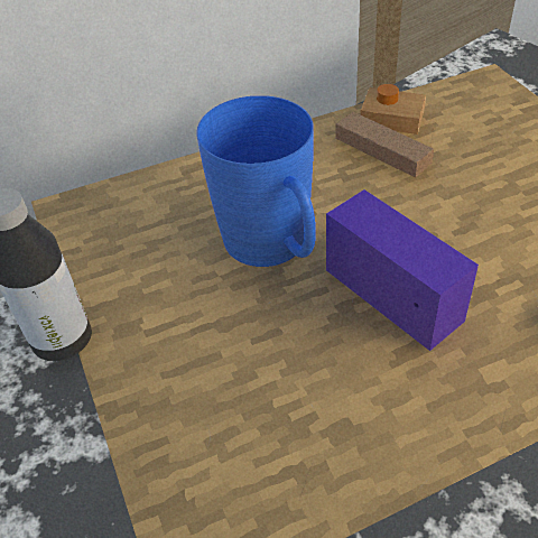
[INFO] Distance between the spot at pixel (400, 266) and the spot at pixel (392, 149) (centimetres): 22.2 centimeters
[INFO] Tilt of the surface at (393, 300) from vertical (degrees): 0°
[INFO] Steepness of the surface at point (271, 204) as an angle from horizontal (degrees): 87°
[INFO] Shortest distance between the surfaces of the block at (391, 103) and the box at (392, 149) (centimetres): 0.6 centimeters
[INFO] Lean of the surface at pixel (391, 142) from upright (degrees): 88°
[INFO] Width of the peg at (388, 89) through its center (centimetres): 2.4 centimeters
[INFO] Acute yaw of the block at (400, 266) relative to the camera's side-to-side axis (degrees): 50°
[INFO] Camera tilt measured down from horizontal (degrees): 47°
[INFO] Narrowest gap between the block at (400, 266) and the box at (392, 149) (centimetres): 11.8 centimeters
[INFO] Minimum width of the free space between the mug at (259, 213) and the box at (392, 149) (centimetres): 12.3 centimeters
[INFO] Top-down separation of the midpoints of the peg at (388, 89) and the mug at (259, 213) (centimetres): 24.2 centimeters
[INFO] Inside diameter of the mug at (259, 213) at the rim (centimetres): 9.5 centimeters
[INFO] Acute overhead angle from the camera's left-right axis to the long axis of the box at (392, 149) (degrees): 43°
